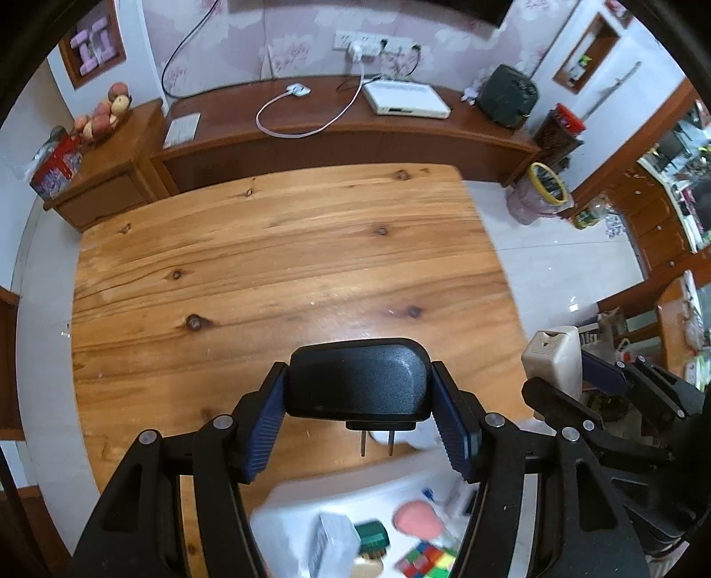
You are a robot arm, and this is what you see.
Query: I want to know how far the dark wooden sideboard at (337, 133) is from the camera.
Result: 81.4cm
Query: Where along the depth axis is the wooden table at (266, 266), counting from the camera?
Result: 30.1cm
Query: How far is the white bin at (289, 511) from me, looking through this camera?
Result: 16.1cm
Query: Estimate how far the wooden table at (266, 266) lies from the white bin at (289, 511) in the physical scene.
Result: 25.1cm
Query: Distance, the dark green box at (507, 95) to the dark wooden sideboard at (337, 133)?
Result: 80.9cm
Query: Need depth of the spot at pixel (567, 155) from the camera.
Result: 110.5cm
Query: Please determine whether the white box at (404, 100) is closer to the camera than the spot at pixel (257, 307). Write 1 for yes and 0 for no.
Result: 0
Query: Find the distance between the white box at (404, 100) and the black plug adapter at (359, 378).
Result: 108.0cm
